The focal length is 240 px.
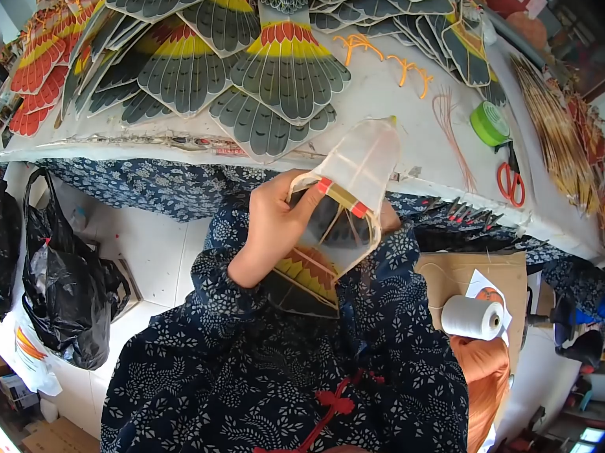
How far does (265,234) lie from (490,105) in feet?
1.980

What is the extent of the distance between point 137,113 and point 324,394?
1.804ft

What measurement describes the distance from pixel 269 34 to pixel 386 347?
561mm

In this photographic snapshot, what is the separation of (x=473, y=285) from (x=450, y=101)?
54.7 centimetres

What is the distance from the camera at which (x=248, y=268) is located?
0.872 ft

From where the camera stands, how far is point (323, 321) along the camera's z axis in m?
0.419

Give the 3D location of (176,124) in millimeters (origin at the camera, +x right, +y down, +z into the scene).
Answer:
(-212, -175, 348)

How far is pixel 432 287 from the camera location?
0.598m

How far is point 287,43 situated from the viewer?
0.338 m

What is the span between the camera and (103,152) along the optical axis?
389mm

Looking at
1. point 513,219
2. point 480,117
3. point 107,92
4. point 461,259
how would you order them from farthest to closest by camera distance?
point 461,259 → point 513,219 → point 480,117 → point 107,92

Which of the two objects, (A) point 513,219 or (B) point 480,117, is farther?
(A) point 513,219

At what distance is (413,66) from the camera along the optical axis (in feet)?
1.403

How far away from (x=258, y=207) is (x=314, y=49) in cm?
33.1

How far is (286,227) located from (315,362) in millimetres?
235

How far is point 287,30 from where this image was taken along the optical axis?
1.088ft

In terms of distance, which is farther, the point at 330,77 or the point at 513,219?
the point at 513,219

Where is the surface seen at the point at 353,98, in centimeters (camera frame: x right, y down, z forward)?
(9.6, -23.3, 39.3)

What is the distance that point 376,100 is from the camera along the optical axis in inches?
15.80

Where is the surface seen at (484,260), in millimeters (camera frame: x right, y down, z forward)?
(606, 111, 638)

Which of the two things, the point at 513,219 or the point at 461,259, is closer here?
the point at 513,219

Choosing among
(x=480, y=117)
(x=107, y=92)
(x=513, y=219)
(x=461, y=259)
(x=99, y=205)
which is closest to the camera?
(x=107, y=92)

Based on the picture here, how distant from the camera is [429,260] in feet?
1.970
